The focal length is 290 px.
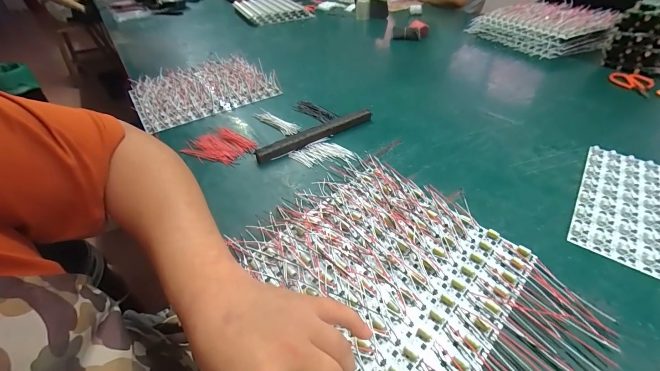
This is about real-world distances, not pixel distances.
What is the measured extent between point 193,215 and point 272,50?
955 millimetres

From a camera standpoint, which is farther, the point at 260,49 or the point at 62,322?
the point at 260,49

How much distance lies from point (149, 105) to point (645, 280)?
2.830ft

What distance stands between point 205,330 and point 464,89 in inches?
27.24

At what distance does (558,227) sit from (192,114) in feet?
2.170

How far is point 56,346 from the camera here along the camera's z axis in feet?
0.637

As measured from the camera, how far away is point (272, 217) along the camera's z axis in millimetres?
377

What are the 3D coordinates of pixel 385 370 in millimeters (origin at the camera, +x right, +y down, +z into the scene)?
(48, 161, 251)

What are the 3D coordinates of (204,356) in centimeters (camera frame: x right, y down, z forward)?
(-8.5, 11.6, 19.6)

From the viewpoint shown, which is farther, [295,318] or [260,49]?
[260,49]

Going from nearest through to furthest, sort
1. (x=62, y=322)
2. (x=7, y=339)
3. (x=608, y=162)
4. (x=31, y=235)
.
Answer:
1. (x=7, y=339)
2. (x=62, y=322)
3. (x=31, y=235)
4. (x=608, y=162)

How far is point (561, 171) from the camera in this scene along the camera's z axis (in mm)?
445

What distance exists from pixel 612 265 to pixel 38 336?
525 mm

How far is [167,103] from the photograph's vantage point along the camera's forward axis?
0.636 meters

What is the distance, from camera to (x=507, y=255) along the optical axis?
33.2cm

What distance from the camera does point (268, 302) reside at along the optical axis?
216 mm

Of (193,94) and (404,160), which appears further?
(193,94)

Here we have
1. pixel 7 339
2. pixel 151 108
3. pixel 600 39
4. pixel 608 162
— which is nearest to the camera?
pixel 7 339

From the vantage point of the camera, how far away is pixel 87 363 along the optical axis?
0.229 m

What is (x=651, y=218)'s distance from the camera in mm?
369

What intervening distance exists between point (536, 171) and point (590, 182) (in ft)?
0.223

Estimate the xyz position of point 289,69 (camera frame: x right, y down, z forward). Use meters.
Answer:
(-0.159, -0.453, 1.125)

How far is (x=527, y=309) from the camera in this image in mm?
286
